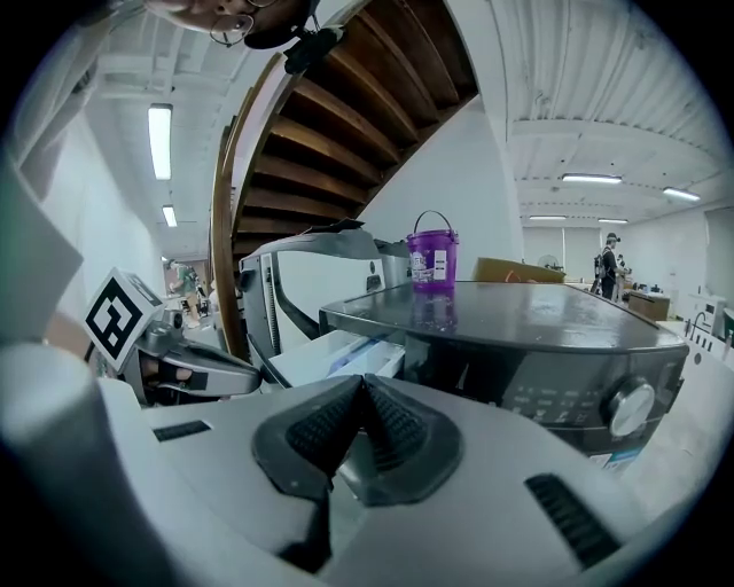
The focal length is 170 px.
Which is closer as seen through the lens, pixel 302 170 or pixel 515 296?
pixel 515 296

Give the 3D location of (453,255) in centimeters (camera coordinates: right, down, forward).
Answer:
(25.5, -10.5, 48.6)

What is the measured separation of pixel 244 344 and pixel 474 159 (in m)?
2.660

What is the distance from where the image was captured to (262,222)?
1340mm

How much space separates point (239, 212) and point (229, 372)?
141.8 centimetres

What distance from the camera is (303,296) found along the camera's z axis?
59.5 centimetres

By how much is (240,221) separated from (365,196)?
50.16 inches

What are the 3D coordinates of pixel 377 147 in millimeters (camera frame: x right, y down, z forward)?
(73, -1208, 1215)

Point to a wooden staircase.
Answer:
(333,126)

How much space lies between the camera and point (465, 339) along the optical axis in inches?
6.63

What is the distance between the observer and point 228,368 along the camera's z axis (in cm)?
13.6

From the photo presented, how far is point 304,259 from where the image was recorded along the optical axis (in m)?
0.574

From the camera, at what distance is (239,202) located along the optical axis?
0.987 m

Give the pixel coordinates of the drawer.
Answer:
(335, 355)

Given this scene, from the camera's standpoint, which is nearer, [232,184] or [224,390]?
[224,390]

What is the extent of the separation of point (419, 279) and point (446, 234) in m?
0.157

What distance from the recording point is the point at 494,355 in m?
0.148

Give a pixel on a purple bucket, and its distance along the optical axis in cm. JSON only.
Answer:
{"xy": [432, 259], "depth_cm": 48.0}

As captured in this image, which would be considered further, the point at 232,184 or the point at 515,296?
the point at 232,184

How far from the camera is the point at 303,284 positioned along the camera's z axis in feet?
1.933
